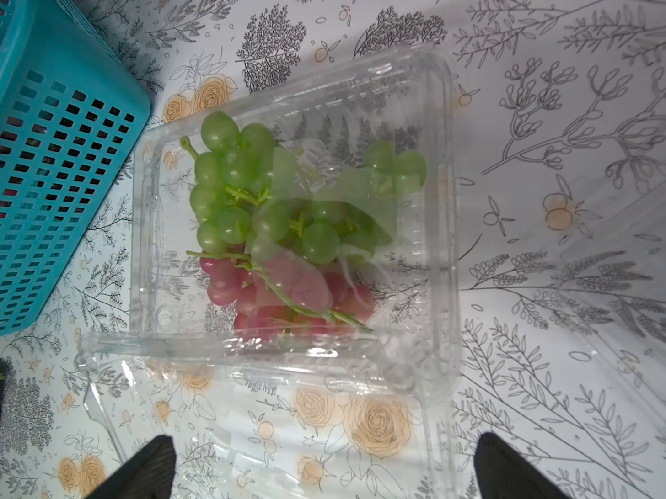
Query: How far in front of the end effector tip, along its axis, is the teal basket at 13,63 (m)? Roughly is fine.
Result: 0.14 metres
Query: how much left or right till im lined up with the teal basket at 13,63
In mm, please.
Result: left 173 millimetres
